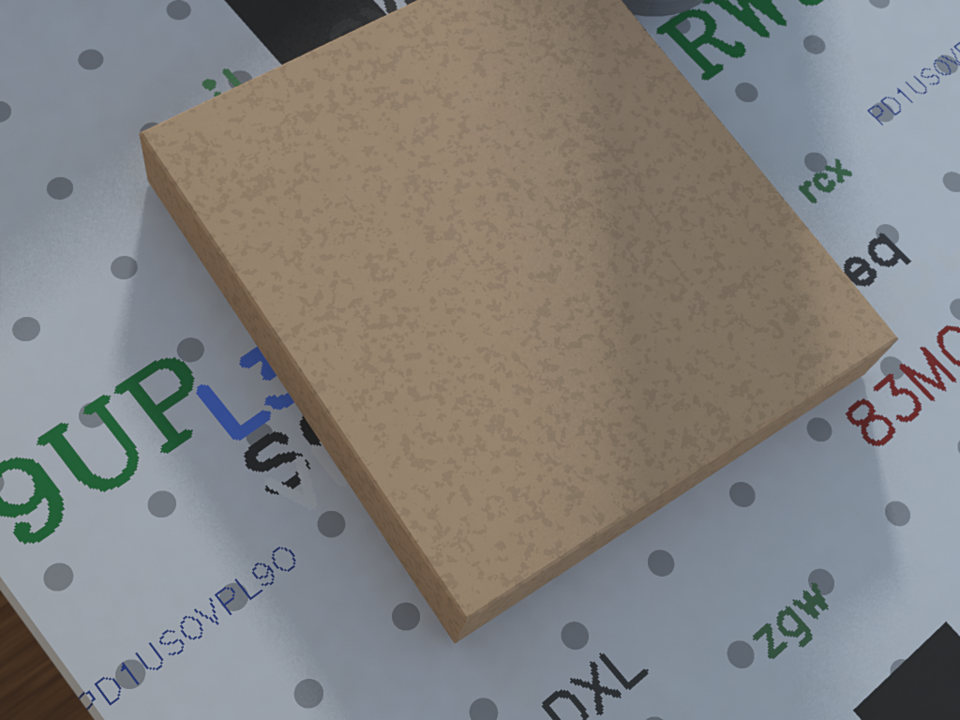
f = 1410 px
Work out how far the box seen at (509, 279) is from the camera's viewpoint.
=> 15.8 inches
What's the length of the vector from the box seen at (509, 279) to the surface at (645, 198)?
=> 2.0 inches
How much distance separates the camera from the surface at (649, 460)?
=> 15.2 inches
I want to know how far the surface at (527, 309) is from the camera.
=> 15.7 inches
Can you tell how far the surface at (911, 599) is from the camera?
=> 16.1 inches
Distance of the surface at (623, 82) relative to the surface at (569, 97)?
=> 0.7 inches
